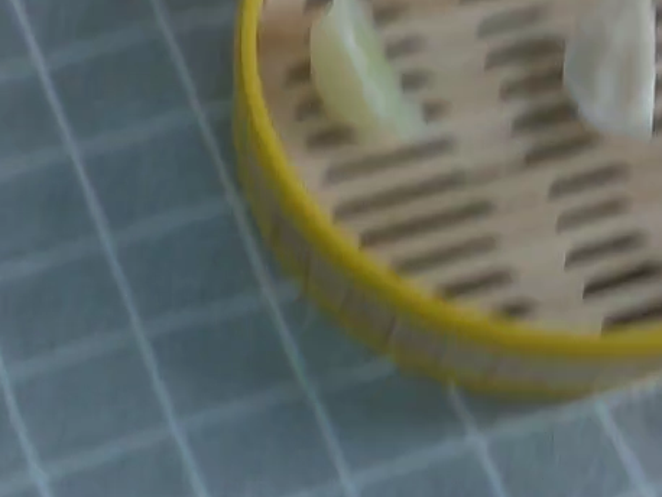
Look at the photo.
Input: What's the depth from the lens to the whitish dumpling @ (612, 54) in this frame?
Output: 0.453 m
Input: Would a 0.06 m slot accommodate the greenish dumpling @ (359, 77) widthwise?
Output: yes
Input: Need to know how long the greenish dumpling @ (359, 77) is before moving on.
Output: 0.050 m
